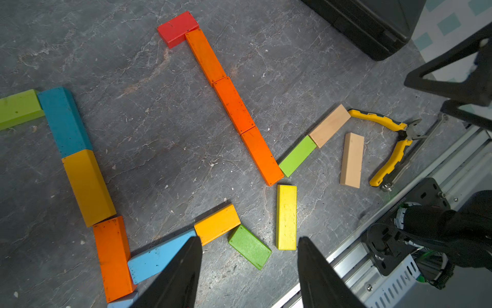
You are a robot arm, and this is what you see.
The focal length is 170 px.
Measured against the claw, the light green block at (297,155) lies right.
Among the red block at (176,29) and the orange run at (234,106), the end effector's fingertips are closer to the orange run.
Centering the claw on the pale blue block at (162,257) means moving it 112 mm left and 132 mm down.
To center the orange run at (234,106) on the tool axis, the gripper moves 21 mm left and 21 mm up.
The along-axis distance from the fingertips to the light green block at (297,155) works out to 188 mm.
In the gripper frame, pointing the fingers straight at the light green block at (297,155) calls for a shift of 82 mm right and 49 mm down.
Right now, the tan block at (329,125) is 272 mm from the gripper tips.
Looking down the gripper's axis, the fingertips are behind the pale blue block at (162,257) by 78 mm.
